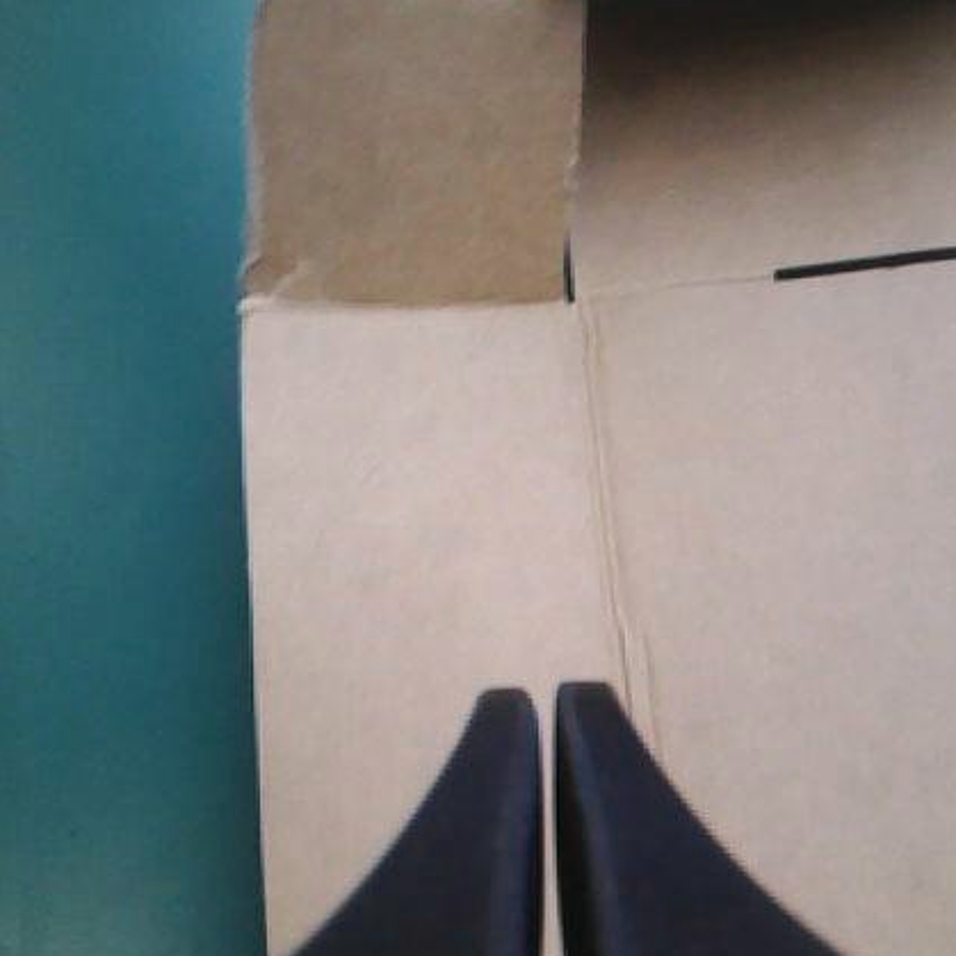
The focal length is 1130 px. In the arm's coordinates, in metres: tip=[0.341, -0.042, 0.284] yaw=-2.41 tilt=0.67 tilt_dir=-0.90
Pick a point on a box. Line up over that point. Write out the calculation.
Box: pixel (911, 624)
Where the gripper would land: (512, 806)
Error right in the picture ≈ 0.119 m
Error up in the picture ≈ 0.049 m
Picture right, in the arm's axes = (cos(yaw), sin(yaw)) = (cos(-2.41), sin(-2.41)) = (-0.744, -0.668)
Picture up, in the arm's axes = (-sin(yaw), cos(yaw)) = (0.668, -0.744)
Move = error right × picture right + error up × picture up = 0.119 × (-0.744, -0.668) + 0.049 × (0.668, -0.744) = (-0.056, -0.116) m
New position = tip + move = (0.341, -0.042) + (-0.056, -0.116) = (0.285, -0.158) m
Length of the move = √((-0.056)² + (-0.116)²) = 0.129 m
Lined up already (within 0.02 m)? 0.129 ≥ 0.02, so no
